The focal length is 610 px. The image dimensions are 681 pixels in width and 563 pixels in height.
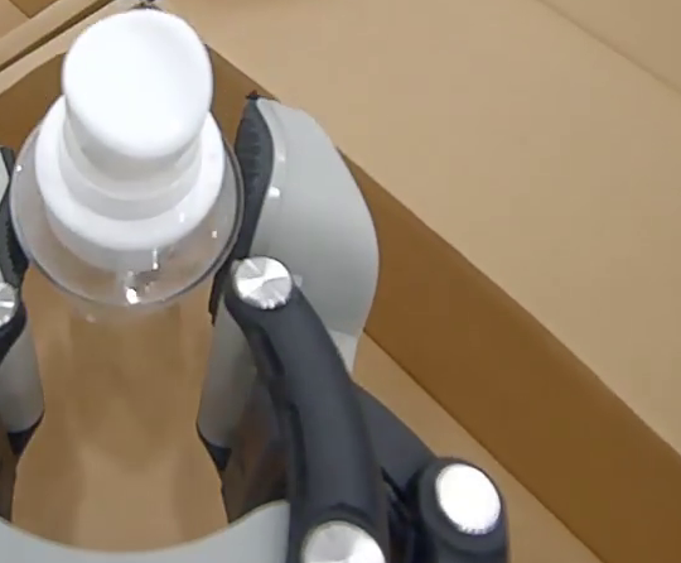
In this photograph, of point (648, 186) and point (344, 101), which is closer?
point (344, 101)

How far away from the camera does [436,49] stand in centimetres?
24.9

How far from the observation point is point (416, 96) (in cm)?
22.0

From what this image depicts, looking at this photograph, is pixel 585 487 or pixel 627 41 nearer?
pixel 585 487

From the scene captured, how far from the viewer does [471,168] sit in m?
0.210

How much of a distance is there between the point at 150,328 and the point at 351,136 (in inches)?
3.92

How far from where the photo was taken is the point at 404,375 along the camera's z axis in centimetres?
24.2

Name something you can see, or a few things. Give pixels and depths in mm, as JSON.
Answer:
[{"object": "white cap", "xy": [131, 101], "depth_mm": 71}]

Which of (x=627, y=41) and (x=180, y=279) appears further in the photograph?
(x=627, y=41)

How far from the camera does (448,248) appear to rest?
0.616 feet

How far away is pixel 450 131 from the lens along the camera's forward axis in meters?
0.217

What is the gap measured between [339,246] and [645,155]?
0.671ft

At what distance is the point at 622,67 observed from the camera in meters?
0.320

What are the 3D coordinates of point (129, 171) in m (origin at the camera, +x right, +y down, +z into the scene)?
(-0.027, -0.014, 0.075)

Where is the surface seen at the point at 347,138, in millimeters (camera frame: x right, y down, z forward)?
(2, -43, 189)

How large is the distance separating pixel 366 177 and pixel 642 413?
91 millimetres

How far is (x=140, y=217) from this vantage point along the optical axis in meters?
0.085

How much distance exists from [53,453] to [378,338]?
0.121 meters
